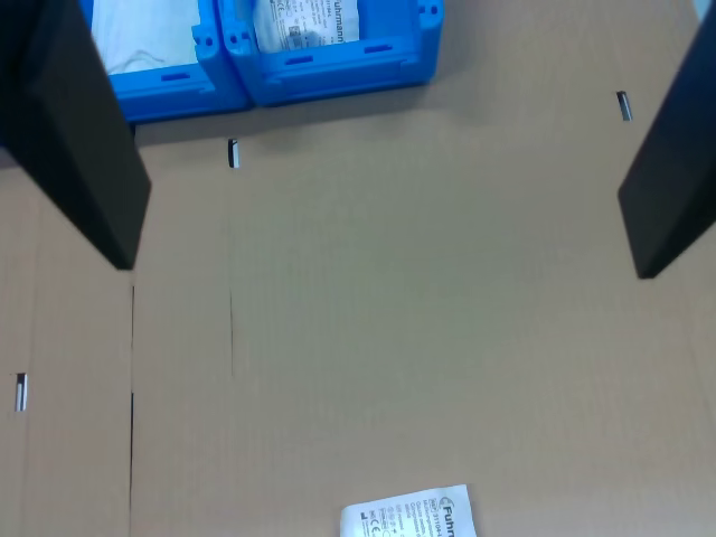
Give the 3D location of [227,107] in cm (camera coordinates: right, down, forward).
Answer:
(-10.6, -12.7, 55.3)

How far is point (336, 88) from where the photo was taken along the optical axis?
54.8 centimetres

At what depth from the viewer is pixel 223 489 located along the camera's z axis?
464 millimetres

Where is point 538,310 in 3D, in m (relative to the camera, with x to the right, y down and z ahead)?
(0.127, 0.031, 0.496)

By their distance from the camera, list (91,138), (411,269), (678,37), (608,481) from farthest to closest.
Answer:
(678,37) > (411,269) > (608,481) > (91,138)

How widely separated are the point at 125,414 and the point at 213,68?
0.25 metres

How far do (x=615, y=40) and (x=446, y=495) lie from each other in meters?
0.39

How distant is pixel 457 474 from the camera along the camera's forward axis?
0.46 metres

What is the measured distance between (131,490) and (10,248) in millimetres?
212

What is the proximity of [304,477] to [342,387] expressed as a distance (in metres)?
0.06

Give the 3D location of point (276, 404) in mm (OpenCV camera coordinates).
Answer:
(-59, 96, 482)

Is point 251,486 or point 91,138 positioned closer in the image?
point 91,138

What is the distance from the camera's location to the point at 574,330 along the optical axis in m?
0.49

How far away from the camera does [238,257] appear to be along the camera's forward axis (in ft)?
1.72

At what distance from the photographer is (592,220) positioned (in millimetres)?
518

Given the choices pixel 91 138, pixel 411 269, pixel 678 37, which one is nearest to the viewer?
pixel 91 138

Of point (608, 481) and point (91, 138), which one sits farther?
point (608, 481)

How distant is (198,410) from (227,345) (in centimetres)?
4.9

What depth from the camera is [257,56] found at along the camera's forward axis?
497 millimetres

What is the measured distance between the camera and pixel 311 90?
1.785 feet

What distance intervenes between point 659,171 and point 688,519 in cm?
41.0

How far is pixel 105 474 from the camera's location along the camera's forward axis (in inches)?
18.55

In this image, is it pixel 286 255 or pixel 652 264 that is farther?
pixel 286 255
